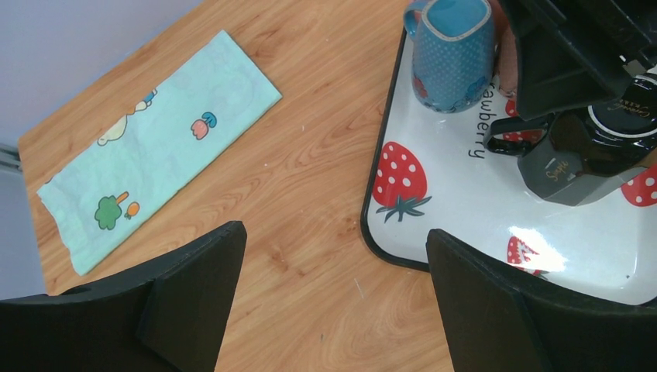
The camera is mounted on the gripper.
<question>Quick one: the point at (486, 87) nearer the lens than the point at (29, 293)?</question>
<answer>Yes</answer>
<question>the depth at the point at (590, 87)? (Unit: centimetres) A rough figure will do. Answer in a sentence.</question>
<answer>As far as I can tell, the point at (590, 87) is 20 centimetres from the camera.</answer>
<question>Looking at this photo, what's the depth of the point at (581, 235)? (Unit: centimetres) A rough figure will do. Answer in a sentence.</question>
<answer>The estimated depth of the point at (581, 235) from the camera is 30 centimetres.</answer>
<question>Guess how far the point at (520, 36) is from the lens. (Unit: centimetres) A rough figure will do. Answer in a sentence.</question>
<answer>Along the camera's viewing axis, the point at (520, 36) is 20 centimetres out.</answer>
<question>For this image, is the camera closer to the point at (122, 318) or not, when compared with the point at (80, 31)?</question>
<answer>Yes</answer>
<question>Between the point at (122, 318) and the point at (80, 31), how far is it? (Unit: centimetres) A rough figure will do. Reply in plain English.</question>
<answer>Straight-line distance, the point at (80, 31) to the point at (122, 318): 58 centimetres.</answer>
